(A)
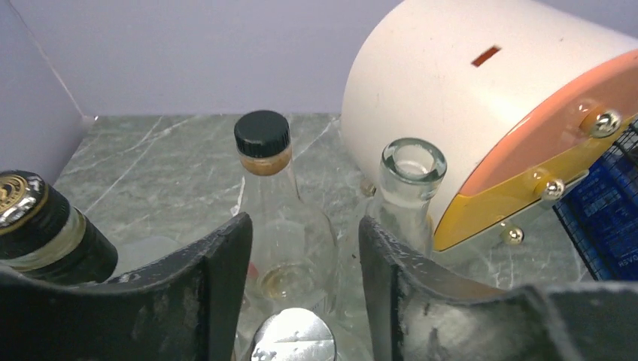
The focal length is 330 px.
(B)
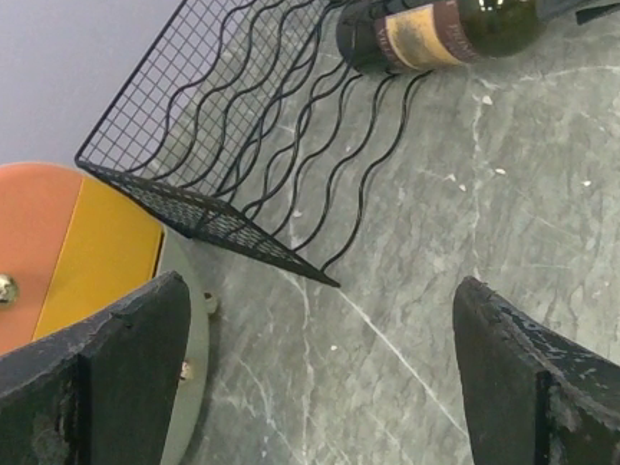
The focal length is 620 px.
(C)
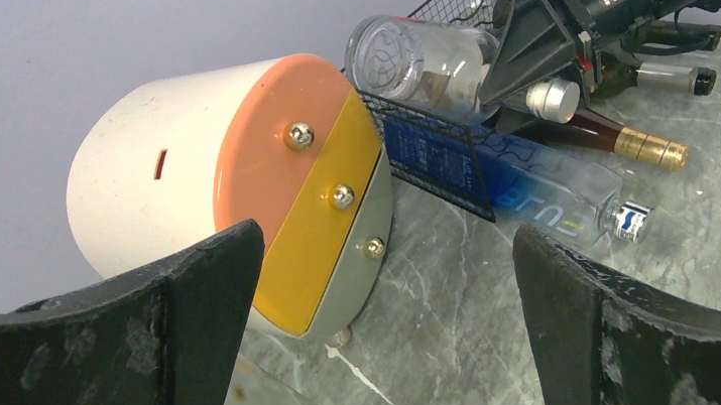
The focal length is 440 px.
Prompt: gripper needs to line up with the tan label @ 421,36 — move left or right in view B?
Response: right

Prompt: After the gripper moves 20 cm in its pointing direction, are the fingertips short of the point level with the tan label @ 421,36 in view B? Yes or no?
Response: yes

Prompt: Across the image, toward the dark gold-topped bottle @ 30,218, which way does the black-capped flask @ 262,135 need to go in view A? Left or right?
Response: left

